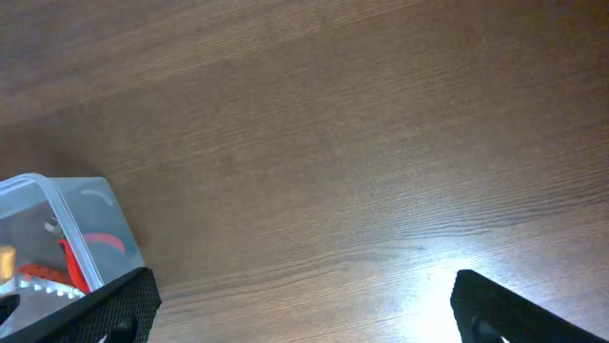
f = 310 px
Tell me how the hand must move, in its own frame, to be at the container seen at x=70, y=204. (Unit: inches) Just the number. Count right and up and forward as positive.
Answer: (-8.4, -2.9, 6.7)
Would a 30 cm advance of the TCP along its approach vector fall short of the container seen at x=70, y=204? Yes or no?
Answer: No
